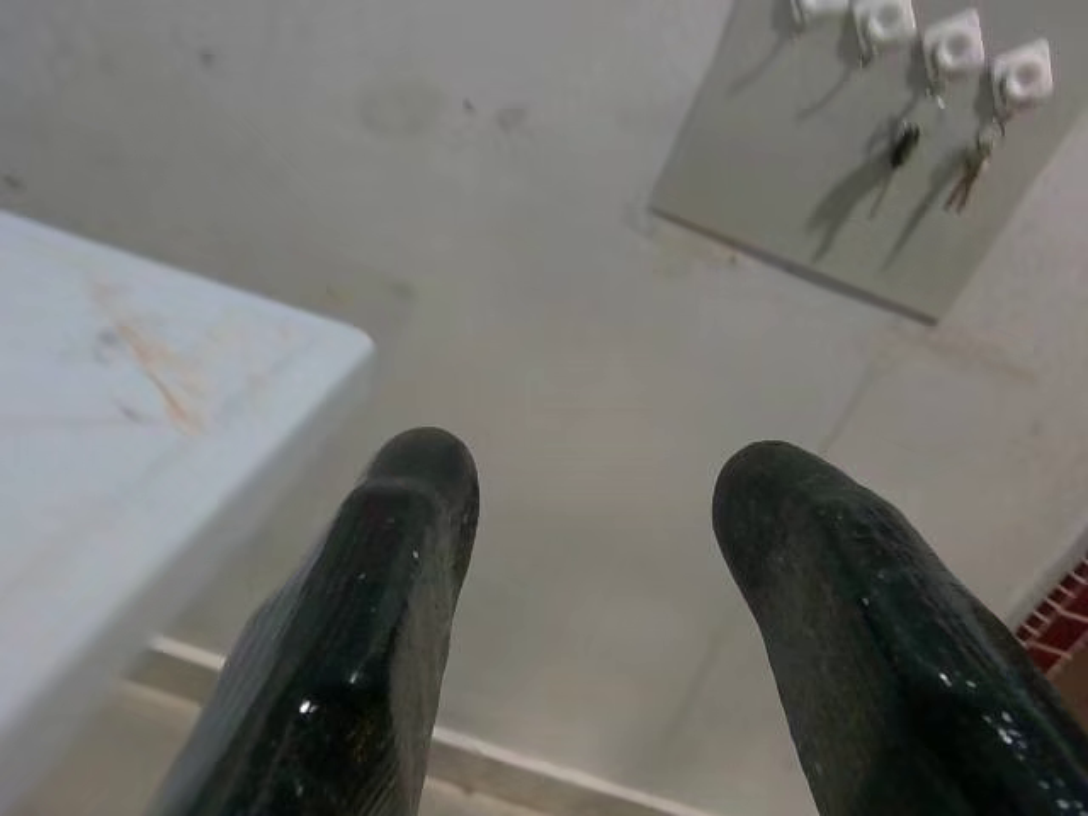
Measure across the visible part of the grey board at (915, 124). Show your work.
Real span ≈ 30.0 cm
Endpoints: (721, 44), (1036, 175)
Span in the image = sqrt((1036 - 721)^2 + (175 - 44)^2) = 341 px
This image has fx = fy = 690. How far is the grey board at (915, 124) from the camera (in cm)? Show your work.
Distance = focal length * real span / span in the image = 690 * 30.0 / 341 = 60.7 cm
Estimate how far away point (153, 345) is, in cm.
39.5
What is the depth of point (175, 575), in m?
0.266
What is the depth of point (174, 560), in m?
0.267
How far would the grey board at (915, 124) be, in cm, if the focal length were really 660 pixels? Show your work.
Distance = focal length * real span / span in the image = 660 * 30.0 / 341 = 58.1 cm
